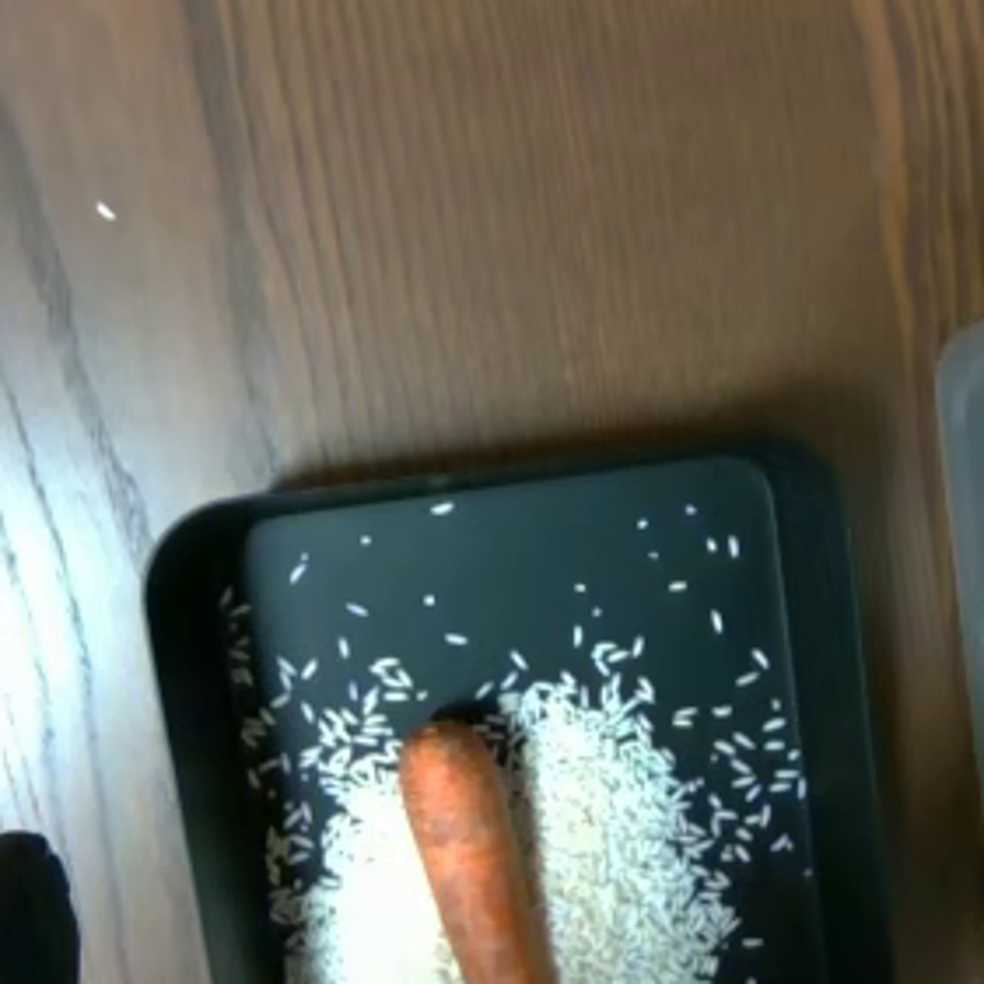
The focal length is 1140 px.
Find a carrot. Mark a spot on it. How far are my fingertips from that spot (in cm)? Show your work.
Where the fingertips would meet: at (577, 891), depth ≈ 9.5 cm
Carrot: at (453, 796), depth ≈ 31.8 cm
Ahead = object depth - fingertip depth = 31.8 - 9.5 = 22.3 cm
Right of the fingertips ≈ -3.7 cm
Down from the fingertips ≈ 5.2 cm
Total distance = √(ahead² + right² + down²) = √(22.3² + (-3.7)² + 5.2²) = 23.2 cm
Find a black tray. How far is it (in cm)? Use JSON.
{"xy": [492, 544], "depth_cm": 33.7}
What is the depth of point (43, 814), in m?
0.33
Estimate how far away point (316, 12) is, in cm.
32.0
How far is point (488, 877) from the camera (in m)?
0.32
